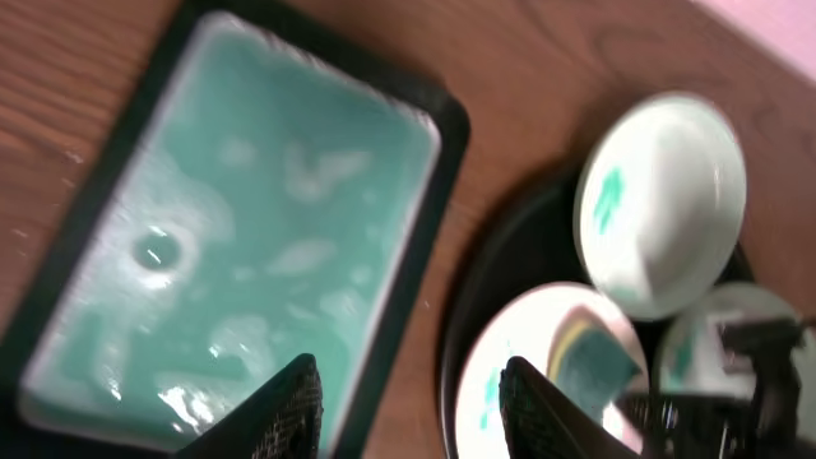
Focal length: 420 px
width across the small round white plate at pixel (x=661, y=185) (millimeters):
181
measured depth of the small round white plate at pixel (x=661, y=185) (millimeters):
361
